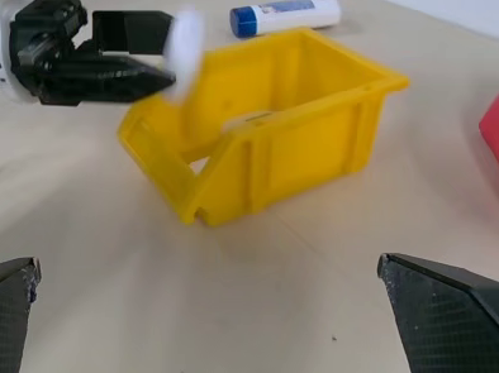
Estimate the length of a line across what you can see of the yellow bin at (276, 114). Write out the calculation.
Physical size ≈ 18.8 cm
Endpoints: (143, 169), (388, 68)
Apparent size = √((388 - 143)² + (169 - 68)²) = 265 px
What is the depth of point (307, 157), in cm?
34.0
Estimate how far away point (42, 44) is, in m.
0.285
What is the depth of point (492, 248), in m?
0.315
